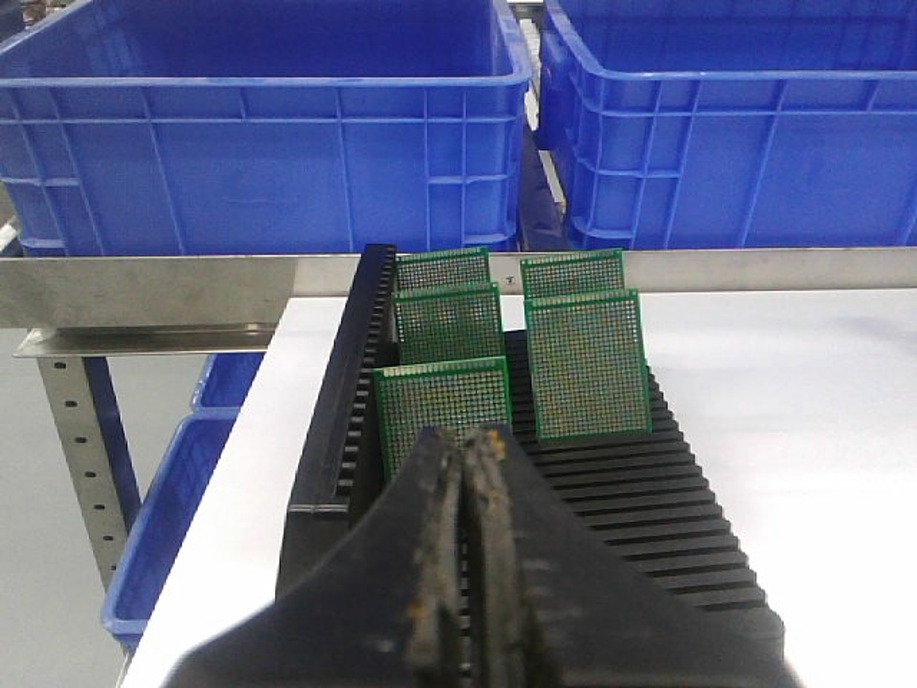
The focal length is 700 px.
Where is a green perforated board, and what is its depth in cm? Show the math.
Position in the image: (591, 386)
Endpoints: (581, 295), (594, 435)
Span in pixels = √((594 − 581)² + (435 − 295)²) = 141 px
Actual span ≈ 7.4 cm
Depth = focal length × actual span ÷ span in pixels = 700 × 7.4 ÷ 141 = 36.7 cm
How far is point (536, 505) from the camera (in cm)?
8.9
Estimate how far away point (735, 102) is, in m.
0.531
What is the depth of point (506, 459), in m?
0.104
